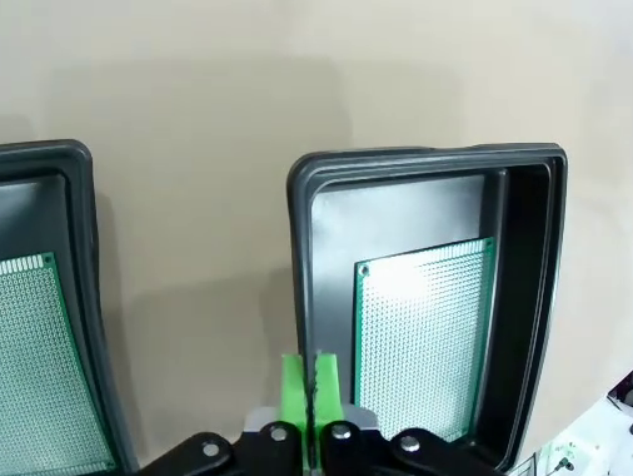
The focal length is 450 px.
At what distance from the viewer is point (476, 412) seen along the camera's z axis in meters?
0.209

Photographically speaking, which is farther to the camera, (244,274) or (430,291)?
(244,274)

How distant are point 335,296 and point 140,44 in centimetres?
13.7

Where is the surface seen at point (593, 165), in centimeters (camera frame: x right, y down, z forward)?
(25.8, -6.8, 36.1)

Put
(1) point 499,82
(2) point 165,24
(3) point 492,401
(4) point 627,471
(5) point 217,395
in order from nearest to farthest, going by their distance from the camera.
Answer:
(2) point 165,24 → (3) point 492,401 → (5) point 217,395 → (1) point 499,82 → (4) point 627,471

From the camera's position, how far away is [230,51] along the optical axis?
196 millimetres

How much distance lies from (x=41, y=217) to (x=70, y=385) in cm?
8.2

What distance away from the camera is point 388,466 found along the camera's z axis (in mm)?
97

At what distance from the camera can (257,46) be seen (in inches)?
7.92

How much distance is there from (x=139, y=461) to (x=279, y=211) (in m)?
0.156

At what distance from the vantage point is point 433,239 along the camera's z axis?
0.169 metres

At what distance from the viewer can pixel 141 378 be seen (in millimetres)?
205

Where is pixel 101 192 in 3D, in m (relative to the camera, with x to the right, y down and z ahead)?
(-0.094, -0.020, 0.181)

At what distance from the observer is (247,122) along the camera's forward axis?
207mm

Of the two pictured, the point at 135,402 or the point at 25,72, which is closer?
the point at 25,72

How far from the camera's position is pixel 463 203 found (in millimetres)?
171

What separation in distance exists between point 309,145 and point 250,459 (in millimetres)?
161

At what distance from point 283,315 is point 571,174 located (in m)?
0.276

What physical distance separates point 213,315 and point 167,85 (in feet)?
0.366

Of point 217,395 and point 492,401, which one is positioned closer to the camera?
point 492,401

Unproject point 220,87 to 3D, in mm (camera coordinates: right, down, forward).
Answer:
(-44, -70, 197)

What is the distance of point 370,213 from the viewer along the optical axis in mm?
155

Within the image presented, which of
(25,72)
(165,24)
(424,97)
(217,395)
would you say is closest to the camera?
(25,72)
